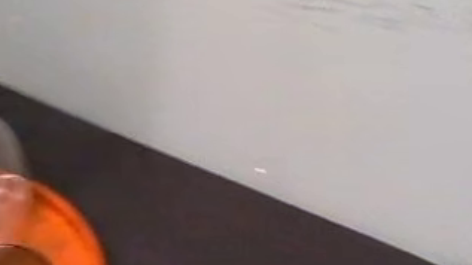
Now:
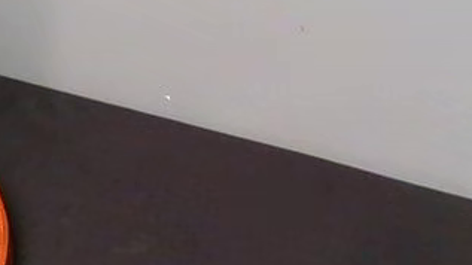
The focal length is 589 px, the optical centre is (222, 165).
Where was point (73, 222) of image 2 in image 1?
out of view
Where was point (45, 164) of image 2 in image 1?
[143, 226]
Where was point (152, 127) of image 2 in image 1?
[243, 198]
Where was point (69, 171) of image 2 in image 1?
[164, 236]
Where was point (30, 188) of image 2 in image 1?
[128, 249]
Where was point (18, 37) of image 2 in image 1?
[128, 98]
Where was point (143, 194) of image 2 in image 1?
out of view
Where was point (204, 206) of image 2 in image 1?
out of view
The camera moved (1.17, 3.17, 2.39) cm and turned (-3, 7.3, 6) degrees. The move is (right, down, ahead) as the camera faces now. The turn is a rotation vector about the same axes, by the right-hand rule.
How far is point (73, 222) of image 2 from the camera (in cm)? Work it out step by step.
In image 1: out of view, so can't triangulate
Depth ≈ 34.9 cm
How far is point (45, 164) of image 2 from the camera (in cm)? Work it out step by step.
In image 1: (143, 226)
Lens distortion: small
Corrected for the turn = (143, 226) rotated by (3, -7.3, -6) degrees = (71, 208)
Disparity in y = 208 - 164 = 44 px
Pixels from centre = 208 - 165 = 43 px
Depth = (focal length · move down - pixels from centre · move ahead) / disparity = (589 · 3.17 - 43 · 2.39) / 44 = (1867.13 - 102.77) / 44 = 1764.36 / 44 = 40.1 cm
